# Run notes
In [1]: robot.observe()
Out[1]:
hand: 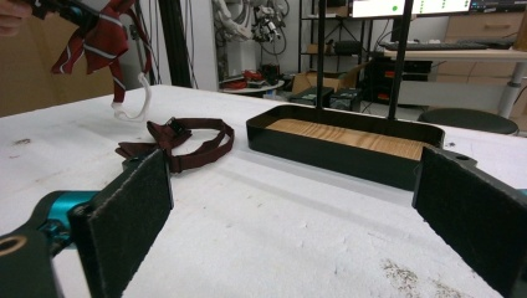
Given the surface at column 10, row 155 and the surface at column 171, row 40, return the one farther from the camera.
The surface at column 171, row 40
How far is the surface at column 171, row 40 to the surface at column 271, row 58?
224.8 cm
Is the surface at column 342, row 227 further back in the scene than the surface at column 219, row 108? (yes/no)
No
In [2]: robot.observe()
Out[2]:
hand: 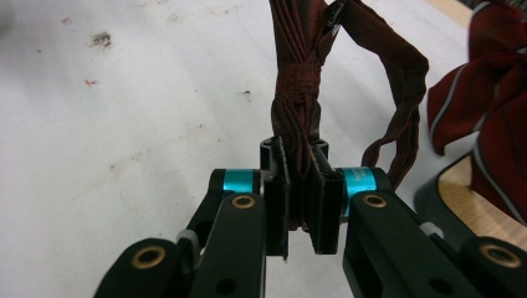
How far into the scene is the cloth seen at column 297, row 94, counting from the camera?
9.7 cm
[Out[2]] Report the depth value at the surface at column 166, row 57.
25.3 cm
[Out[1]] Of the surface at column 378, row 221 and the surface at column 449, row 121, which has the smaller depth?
The surface at column 378, row 221
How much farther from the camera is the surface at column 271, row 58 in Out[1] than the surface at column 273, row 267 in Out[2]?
331.5 cm
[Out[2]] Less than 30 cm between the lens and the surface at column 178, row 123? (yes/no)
Yes
